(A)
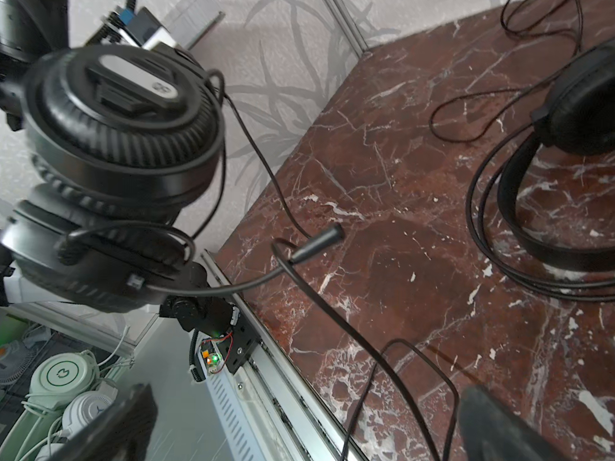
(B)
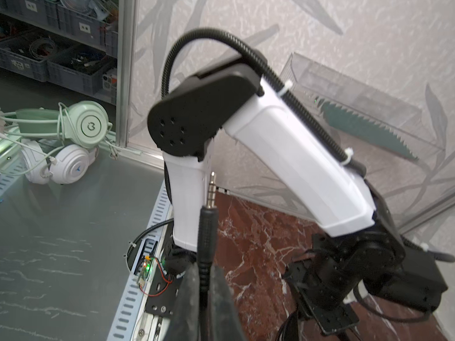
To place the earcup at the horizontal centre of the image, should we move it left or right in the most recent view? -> right
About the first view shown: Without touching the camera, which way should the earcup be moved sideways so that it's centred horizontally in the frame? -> left
